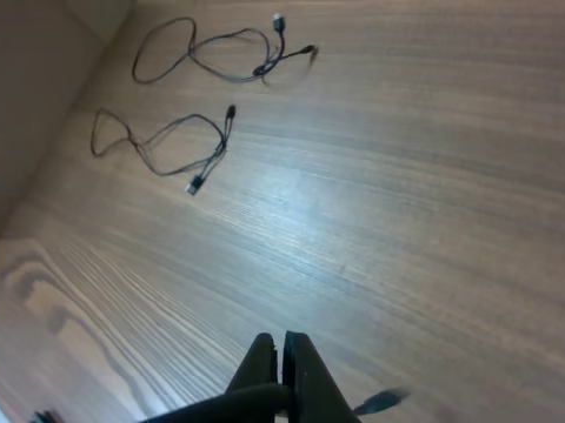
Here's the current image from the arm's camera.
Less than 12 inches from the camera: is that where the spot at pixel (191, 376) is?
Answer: No
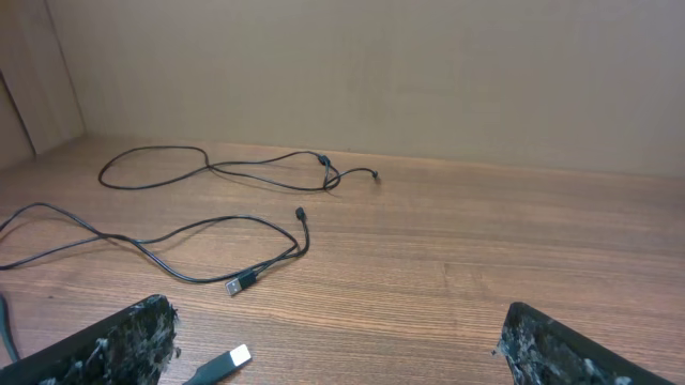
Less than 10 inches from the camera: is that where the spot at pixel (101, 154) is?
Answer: No
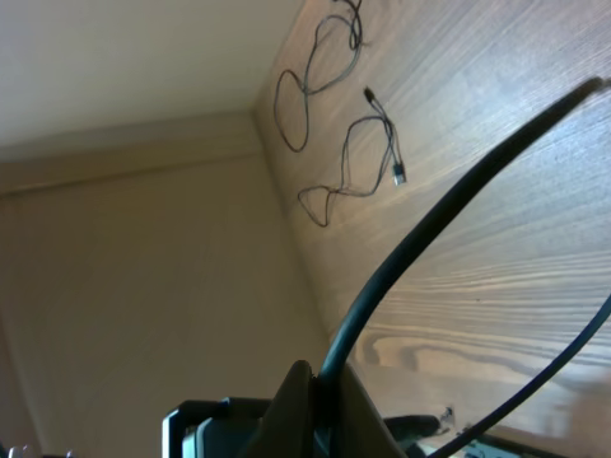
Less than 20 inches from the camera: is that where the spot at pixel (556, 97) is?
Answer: Yes
